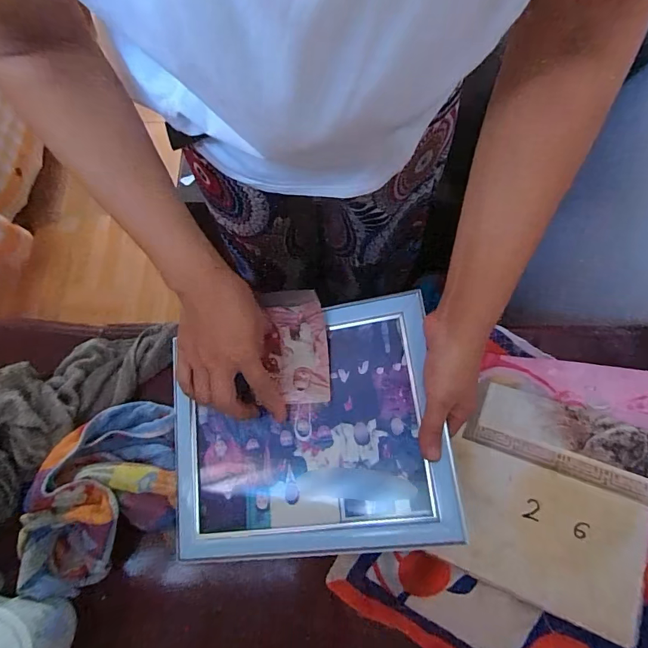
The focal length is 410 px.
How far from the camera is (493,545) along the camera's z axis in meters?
0.410

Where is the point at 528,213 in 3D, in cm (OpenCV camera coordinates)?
(15.9, -8.6, 32.2)

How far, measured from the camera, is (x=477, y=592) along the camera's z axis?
0.405 meters

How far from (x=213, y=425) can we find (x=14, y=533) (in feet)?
0.772

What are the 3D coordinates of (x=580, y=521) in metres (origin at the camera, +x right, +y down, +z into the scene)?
(0.250, 0.193, 0.402)

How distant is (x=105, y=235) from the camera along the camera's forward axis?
4.373 ft

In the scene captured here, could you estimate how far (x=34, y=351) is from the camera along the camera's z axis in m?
1.311

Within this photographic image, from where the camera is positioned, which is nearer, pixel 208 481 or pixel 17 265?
pixel 208 481

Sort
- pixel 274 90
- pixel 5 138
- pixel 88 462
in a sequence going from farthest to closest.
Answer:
pixel 5 138
pixel 88 462
pixel 274 90

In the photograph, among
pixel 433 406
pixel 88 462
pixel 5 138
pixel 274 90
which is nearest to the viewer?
pixel 274 90

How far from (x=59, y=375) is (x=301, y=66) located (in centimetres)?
46.3

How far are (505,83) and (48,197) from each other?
1371 millimetres

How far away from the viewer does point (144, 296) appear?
49.41 inches

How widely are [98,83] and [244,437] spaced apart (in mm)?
353

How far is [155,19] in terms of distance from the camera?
214 mm

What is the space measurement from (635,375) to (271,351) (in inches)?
16.08

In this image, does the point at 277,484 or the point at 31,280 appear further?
the point at 31,280

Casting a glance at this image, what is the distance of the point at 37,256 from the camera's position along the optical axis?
4.063ft

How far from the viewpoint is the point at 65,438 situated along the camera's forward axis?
44.9cm

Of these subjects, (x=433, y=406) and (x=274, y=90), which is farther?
(x=433, y=406)

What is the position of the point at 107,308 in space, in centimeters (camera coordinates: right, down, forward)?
(-69.1, -4.9, 131.9)

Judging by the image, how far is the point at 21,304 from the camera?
1205mm

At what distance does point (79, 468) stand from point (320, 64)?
45.4 cm
